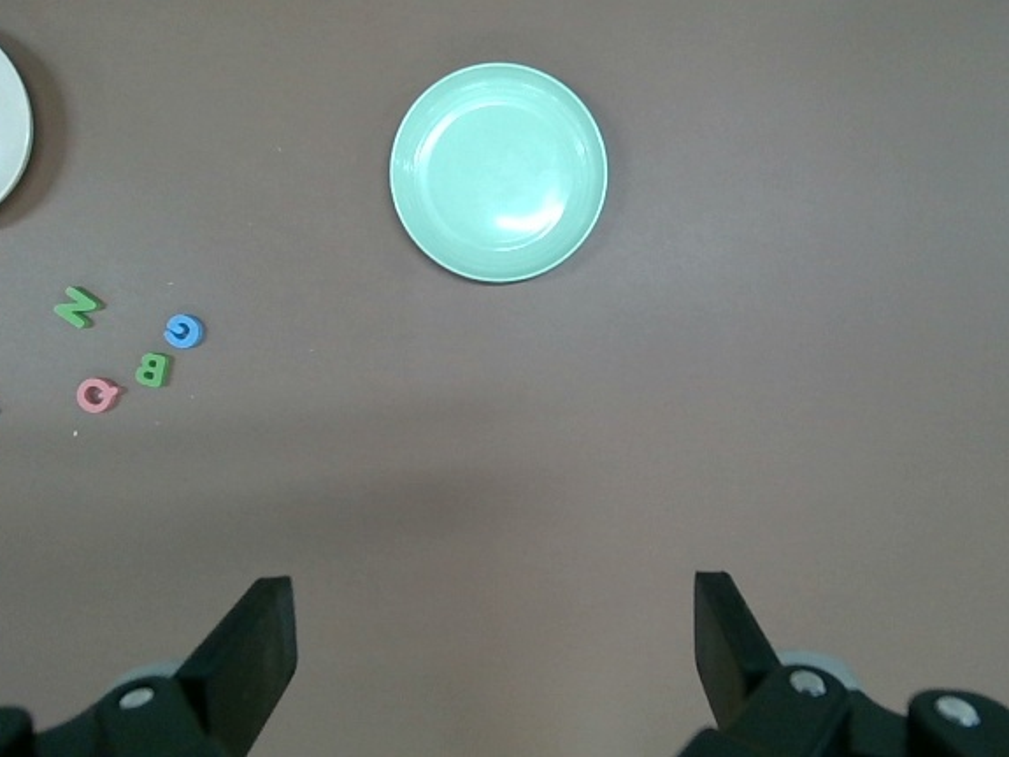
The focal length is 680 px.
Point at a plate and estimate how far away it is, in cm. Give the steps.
Position in the image: (497, 155)
Edges: (498, 64), (498, 281)
Apparent size = 281 - 64 = 217 px
True size ≈ 19.8 cm
Distance = focal length × true size / apparent size = 680 × 19.8 / 217 = 62.0 cm
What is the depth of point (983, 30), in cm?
63.7
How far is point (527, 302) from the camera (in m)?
0.65
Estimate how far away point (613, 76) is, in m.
0.64
